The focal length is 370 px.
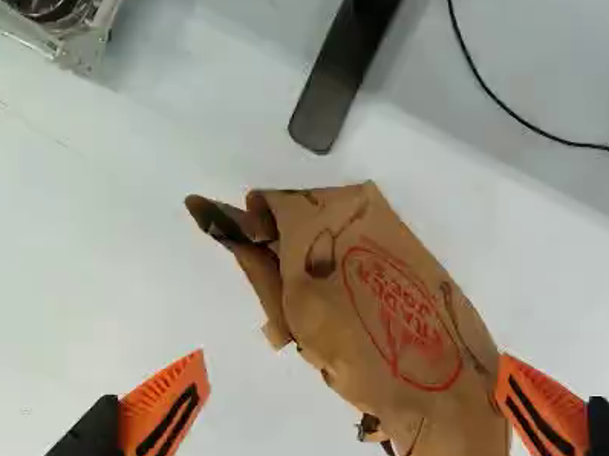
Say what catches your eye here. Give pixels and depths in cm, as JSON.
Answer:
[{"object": "brown bag", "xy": [375, 315], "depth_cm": 33.5}, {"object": "floor", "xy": [34, 256], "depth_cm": 62.7}]

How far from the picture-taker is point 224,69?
23.51 inches

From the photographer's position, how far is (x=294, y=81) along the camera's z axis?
58.1cm

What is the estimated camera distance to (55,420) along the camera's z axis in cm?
61.4

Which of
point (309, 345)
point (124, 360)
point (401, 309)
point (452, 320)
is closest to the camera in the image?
point (309, 345)

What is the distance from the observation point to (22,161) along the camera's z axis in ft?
2.083

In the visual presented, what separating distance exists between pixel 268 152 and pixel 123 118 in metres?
0.223

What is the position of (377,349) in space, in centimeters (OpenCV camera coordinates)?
(6.2, 10.5, 29.9)

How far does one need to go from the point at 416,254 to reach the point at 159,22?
505 millimetres

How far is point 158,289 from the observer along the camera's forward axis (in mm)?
598

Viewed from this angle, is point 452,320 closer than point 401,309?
No

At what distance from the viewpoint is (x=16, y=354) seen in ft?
2.056

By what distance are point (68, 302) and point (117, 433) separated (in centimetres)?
58.6

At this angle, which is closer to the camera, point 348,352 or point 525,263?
point 348,352

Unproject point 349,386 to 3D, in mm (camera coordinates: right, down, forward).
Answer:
(33, 117, 254)

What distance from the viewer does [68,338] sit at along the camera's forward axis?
61.5 cm

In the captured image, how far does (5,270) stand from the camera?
63.3cm

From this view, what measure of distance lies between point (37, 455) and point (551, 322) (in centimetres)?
87.7
